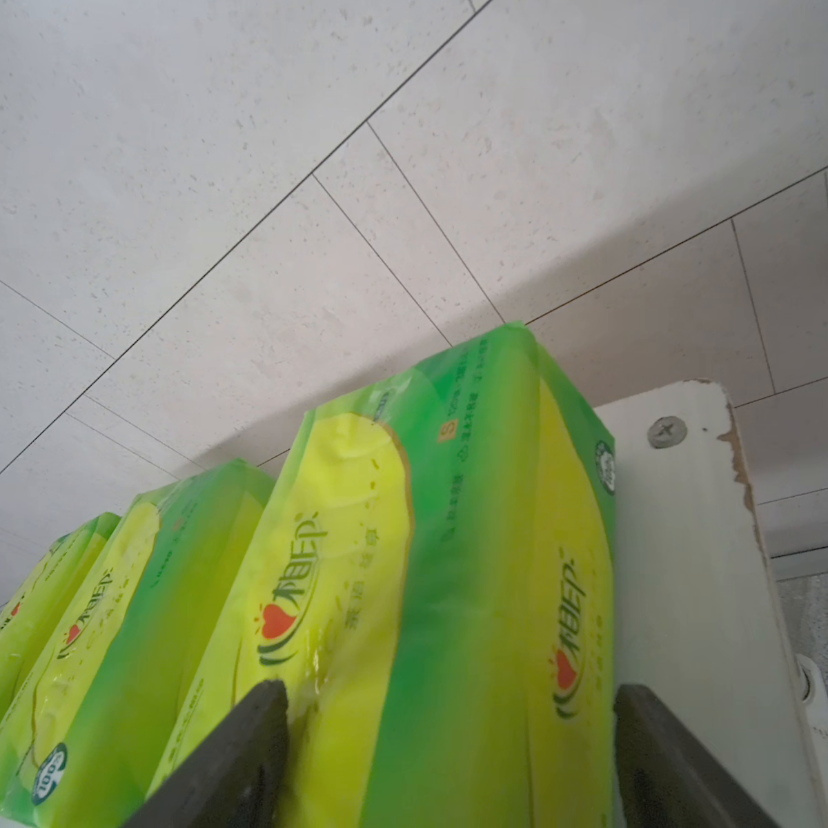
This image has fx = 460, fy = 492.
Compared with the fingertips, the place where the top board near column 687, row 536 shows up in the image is higher.
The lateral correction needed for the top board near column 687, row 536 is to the right.
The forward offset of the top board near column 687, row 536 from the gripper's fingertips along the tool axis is 4.5 cm.
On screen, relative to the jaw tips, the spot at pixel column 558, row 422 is higher.
